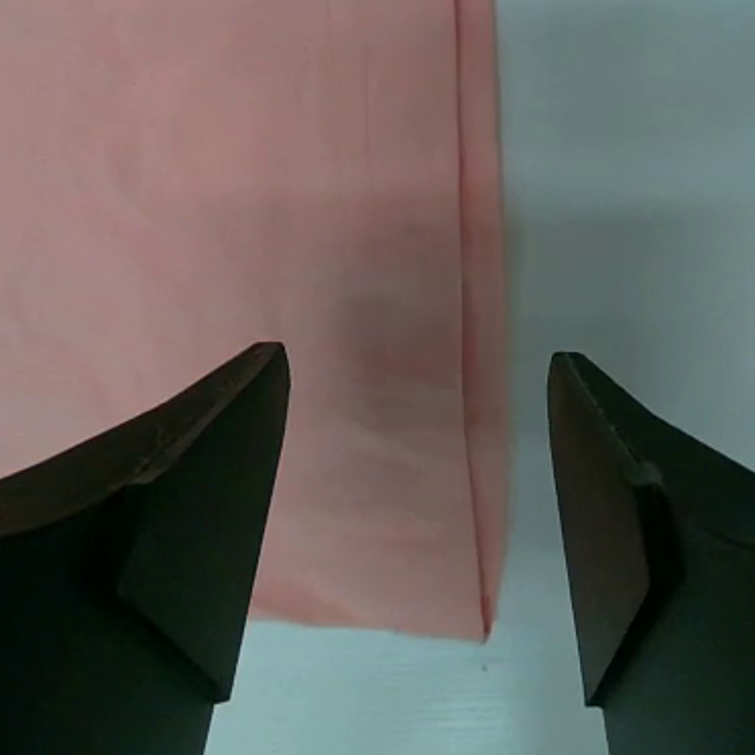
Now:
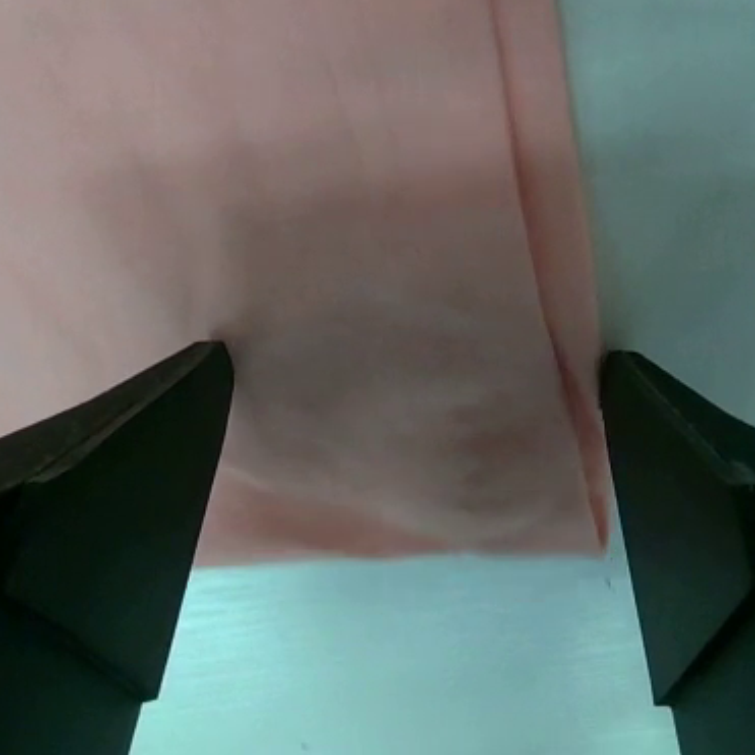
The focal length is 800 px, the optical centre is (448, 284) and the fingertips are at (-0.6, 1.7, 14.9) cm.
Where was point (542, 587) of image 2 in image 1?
[435, 664]
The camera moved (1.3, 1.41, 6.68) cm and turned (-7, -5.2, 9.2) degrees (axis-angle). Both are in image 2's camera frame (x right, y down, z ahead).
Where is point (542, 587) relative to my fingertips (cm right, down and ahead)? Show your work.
Match in image 1: (435, 664)
Lens distortion: too large to triangulate
Estimated depth: about 18.7 cm
Right of the camera = (x - centre x) * depth / focal length = (542 - 448) * 18.7 / 800 = 2.2 cm
Down from the camera = (y - centre y) * depth / focal length = (587 - 284) * 18.7 / 800 = 7.1 cm
Offset = (right, down, depth) - fingertips = (2.2, 7.1, 18.7) - (-0.6, 1.7, 14.9) = (2.8, 5.4, 3.8) cm
Would closing now pinch that exact spot? no
